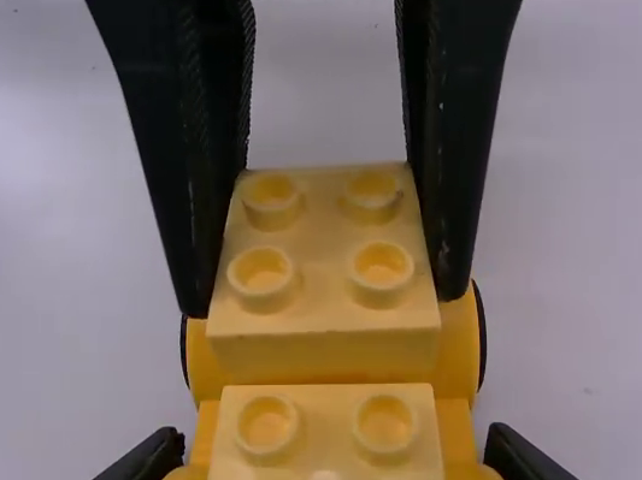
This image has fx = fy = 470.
<question>need to line up on the taller pale block seen at [323, 250], how much each way</question>
<answer>Left by 0.2 cm, up by 4.5 cm.</answer>
<question>I want to know how far the taller pale block seen at [323, 250] is from the camera.</question>
<answer>Approx. 7.2 cm.</answer>
